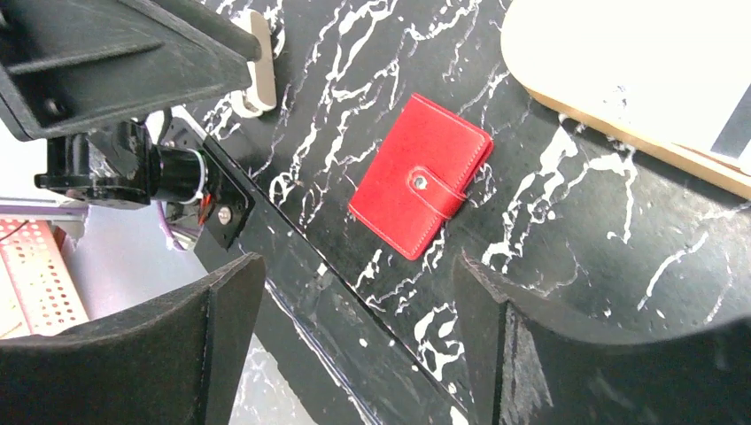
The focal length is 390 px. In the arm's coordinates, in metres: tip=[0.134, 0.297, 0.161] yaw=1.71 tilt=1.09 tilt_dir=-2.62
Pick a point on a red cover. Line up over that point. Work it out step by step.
Red cover: at (434, 152)
Where the gripper would land: (484, 255)
Gap right in the picture ≈ -0.025 m
Gap up in the picture ≈ 0.073 m
Picture right, in the arm's axes = (cos(yaw), sin(yaw)) = (cos(1.71), sin(1.71)) = (-0.139, 0.990)
Picture up, in the arm's axes = (-sin(yaw), cos(yaw)) = (-0.990, -0.139)
Move = gap right * picture right + gap up * picture up = -0.025 * (-0.139, 0.990) + 0.073 * (-0.990, -0.139) = (-0.069, -0.035) m
Goal = tip + move = (0.134, 0.297) + (-0.069, -0.035) = (0.065, 0.262) m
Length of the move = sqrt((-0.069)^2 + (-0.035)^2) = 0.077 m
Lined up before moving (within 0.02 m)? 0.077 >= 0.02, so no
